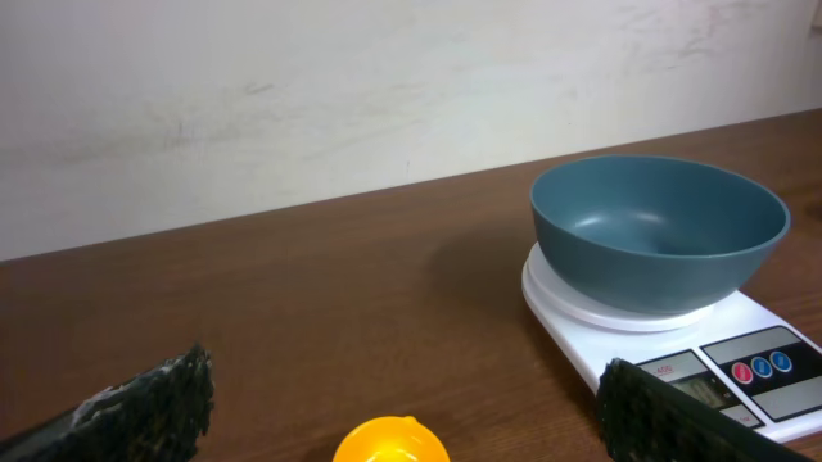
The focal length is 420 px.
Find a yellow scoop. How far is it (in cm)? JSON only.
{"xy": [392, 438], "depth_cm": 24.7}
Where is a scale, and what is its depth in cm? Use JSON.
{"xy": [726, 350], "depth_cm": 28.0}
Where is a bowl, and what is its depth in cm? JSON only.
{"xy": [660, 226], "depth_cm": 37.0}
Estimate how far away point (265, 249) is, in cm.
51.3
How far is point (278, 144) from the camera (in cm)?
57.4
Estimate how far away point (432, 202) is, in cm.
57.9
